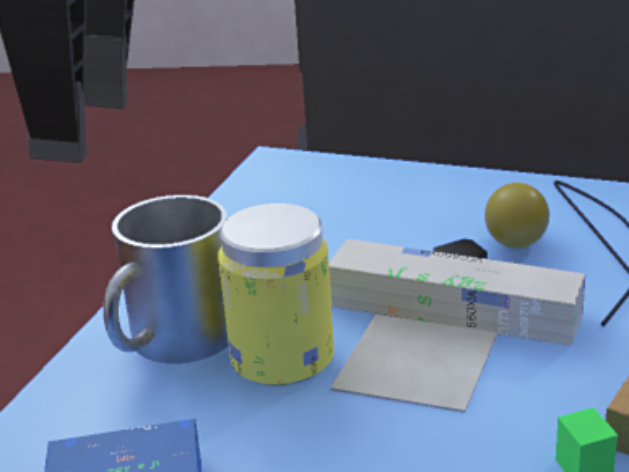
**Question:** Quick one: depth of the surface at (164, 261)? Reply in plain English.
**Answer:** The photo places the surface at (164, 261) at a depth of 29.0 inches.

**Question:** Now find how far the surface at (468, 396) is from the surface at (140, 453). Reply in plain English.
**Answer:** In the real scene, the surface at (140, 453) and the surface at (468, 396) are separated by 8.6 inches, point to point.

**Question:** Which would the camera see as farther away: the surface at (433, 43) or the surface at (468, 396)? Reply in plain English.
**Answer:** Of the surface at (433, 43) and the surface at (468, 396), the one with the larger depth is the surface at (433, 43).

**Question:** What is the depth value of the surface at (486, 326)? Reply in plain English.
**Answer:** The photo places the surface at (486, 326) at a depth of 30.7 inches.

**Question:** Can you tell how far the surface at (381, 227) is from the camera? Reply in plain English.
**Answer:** Measured from the camera, the surface at (381, 227) is 37.0 inches away.

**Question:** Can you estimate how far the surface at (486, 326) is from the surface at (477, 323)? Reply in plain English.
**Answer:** Taking depth into account, the surface at (477, 323) and the surface at (486, 326) are 0.3 inches apart.

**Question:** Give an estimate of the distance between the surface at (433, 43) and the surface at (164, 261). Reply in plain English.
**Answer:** The segment joining the surface at (433, 43) and the surface at (164, 261) has a length of 21.4 inches.

